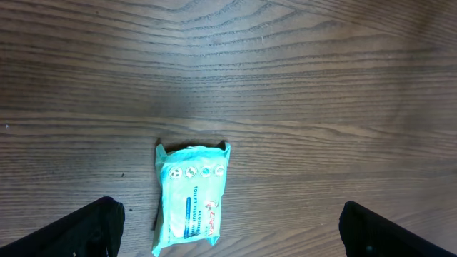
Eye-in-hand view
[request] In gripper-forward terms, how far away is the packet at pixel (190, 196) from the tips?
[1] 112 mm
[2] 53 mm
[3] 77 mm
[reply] [1]
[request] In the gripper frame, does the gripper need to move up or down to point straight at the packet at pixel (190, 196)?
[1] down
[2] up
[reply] [1]
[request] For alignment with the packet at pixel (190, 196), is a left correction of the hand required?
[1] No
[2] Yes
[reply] [2]
